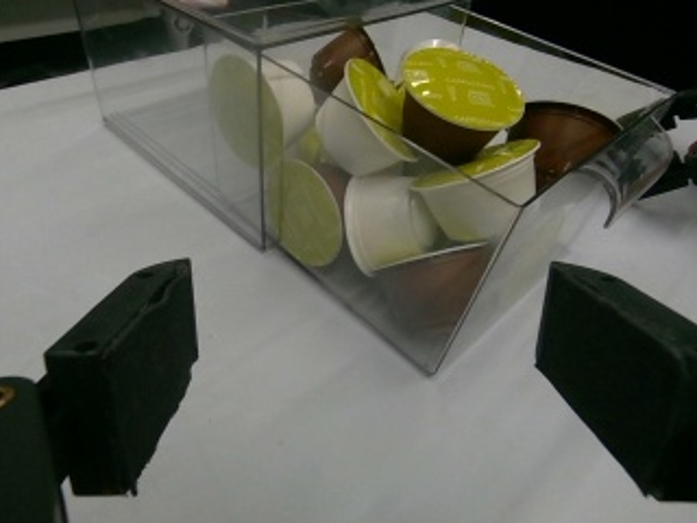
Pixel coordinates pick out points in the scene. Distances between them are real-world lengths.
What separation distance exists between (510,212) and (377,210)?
0.227ft

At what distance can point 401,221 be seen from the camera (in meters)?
0.237

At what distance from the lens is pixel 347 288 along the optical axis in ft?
0.941

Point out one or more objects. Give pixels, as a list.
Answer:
- box [184,120]

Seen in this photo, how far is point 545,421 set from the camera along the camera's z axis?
261 mm

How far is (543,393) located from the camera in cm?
27.4

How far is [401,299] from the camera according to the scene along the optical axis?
260mm

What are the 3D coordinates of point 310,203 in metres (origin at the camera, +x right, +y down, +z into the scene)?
(-0.023, -0.034, 0.277)

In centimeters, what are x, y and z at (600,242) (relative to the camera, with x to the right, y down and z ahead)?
(19.8, -1.5, 38.4)

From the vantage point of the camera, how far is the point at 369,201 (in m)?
0.245

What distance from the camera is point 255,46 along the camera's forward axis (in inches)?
9.60

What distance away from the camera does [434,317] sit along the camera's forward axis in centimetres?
24.9
